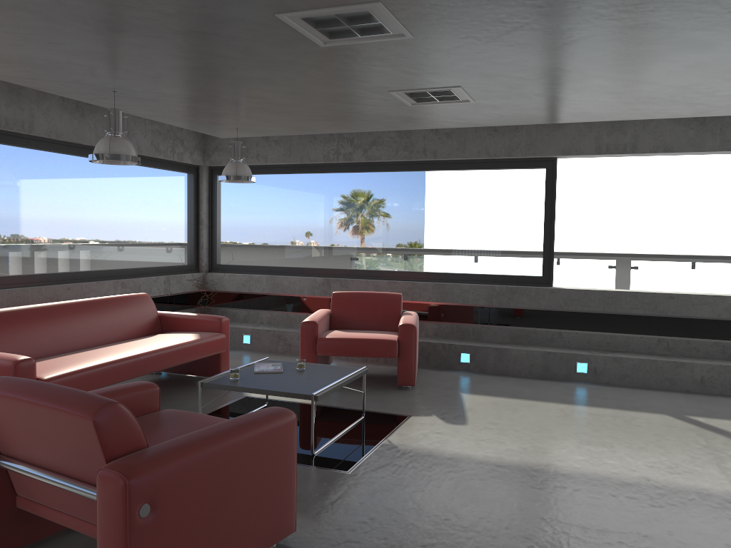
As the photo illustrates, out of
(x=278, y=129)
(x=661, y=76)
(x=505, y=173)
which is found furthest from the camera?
(x=505, y=173)

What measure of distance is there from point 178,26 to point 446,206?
4864 mm

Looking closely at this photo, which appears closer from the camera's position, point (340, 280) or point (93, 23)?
point (93, 23)

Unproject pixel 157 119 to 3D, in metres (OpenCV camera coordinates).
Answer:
(-2.06, -1.53, 6.26)

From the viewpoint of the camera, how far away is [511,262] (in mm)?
7566

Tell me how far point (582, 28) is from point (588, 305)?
4.32 metres

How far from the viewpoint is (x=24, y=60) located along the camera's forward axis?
414cm

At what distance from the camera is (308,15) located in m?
3.22

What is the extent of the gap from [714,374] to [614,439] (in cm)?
220

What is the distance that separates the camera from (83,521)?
269 centimetres

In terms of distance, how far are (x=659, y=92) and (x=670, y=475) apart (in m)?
2.76

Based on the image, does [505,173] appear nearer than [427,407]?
No

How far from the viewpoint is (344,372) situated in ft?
16.8

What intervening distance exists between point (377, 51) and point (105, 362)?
312 centimetres

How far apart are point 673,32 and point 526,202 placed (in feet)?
13.5

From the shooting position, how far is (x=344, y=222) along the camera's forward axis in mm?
8297

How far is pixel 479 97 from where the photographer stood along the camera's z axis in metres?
5.02

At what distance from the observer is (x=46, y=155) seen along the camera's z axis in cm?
650

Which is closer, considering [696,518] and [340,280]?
[696,518]

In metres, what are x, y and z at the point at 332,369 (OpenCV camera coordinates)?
(-0.27, 0.79, 5.21)

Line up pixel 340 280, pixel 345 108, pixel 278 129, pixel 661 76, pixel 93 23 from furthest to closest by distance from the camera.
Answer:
pixel 340 280, pixel 278 129, pixel 345 108, pixel 661 76, pixel 93 23

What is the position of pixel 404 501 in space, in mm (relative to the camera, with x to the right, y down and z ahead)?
(225, 1316, 3664)

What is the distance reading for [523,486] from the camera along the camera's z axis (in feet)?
12.8
